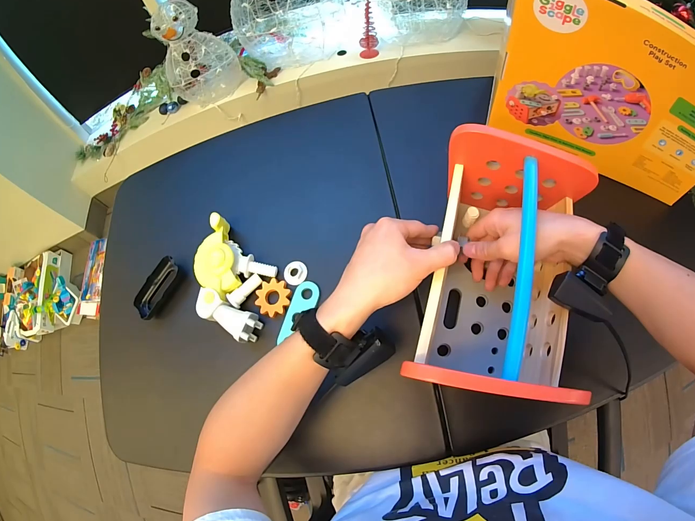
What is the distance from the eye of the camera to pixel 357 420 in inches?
14.99

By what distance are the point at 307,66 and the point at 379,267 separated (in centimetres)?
118.4

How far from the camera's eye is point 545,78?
326 millimetres

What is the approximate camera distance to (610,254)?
0.759ft

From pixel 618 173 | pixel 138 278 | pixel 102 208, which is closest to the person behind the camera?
pixel 618 173

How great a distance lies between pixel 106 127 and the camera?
1.354 m

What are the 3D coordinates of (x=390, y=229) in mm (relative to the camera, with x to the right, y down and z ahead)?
(41, -30, 314)

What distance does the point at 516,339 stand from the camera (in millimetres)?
238

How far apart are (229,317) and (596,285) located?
441mm

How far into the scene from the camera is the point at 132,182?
2.124ft

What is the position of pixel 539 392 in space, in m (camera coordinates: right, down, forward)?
(0.148, 0.104, 0.210)

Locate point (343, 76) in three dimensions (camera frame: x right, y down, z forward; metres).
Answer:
(-0.030, -0.750, 1.188)

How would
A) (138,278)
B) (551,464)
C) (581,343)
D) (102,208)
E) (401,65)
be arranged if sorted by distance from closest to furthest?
(551,464) → (581,343) → (138,278) → (401,65) → (102,208)

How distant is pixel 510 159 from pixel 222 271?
40.2 cm

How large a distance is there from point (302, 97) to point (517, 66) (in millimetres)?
1099

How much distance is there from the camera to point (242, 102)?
4.034 ft

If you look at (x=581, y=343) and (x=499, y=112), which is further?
(x=499, y=112)

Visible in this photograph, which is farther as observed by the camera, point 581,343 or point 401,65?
point 401,65

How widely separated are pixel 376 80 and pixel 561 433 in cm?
133.1

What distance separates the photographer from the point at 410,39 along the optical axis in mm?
1094

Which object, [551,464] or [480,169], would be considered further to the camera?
[480,169]

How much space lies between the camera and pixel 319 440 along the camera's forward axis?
385 millimetres

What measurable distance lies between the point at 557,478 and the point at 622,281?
20.0cm
